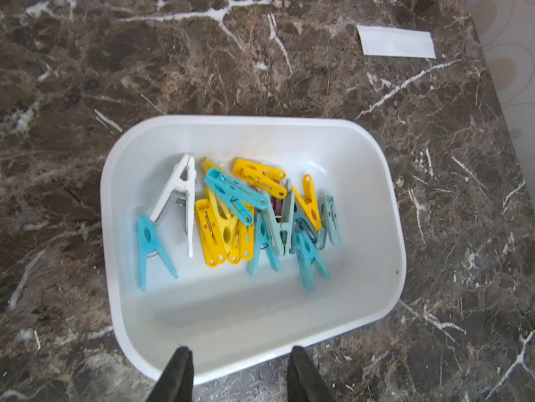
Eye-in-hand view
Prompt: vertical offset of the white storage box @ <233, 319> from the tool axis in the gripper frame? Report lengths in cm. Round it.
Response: 10 cm down

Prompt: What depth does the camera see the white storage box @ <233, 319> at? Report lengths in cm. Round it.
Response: 23 cm

